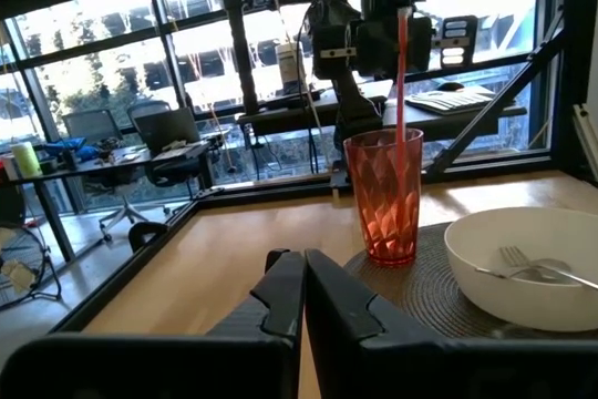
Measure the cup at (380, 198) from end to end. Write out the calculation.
Physical span ≈ 17.7 cm
Opposite edges: (378, 263), (384, 129)
Span in pixels = √((384 - 378)² + (263 - 129)²) = 134 px
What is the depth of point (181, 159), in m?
2.124
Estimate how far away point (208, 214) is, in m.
0.815
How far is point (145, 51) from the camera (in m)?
3.356
